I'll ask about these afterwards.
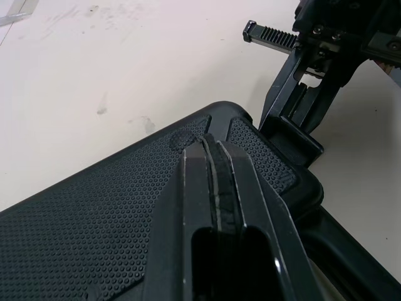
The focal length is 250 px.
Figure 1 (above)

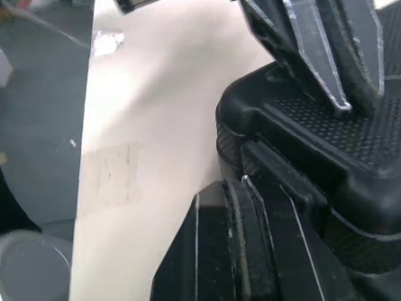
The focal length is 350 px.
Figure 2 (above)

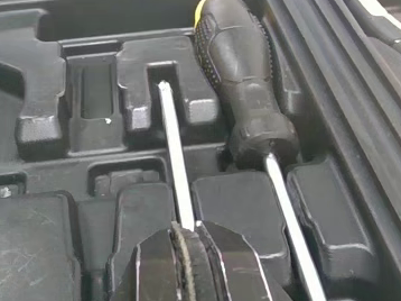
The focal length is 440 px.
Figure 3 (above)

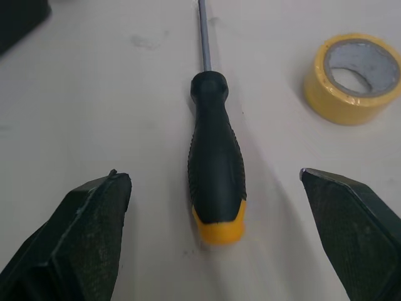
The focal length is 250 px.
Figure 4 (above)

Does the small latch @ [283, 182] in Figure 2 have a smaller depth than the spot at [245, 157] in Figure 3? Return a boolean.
True
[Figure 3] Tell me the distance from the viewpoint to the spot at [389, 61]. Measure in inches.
6 in.
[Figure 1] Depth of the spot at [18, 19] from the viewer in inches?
14 in.
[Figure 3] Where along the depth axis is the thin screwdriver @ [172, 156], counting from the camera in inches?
5 in.
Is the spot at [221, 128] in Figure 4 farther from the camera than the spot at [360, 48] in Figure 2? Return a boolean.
True
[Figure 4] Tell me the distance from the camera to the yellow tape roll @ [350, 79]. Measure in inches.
5 in.
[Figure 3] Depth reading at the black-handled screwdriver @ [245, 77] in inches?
6 in.
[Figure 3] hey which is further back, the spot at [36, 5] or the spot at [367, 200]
The spot at [36, 5].
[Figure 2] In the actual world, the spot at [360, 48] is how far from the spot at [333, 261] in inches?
2 in.
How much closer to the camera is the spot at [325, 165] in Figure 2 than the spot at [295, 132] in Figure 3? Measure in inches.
2 in.
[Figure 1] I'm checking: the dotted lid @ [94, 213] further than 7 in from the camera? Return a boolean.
False
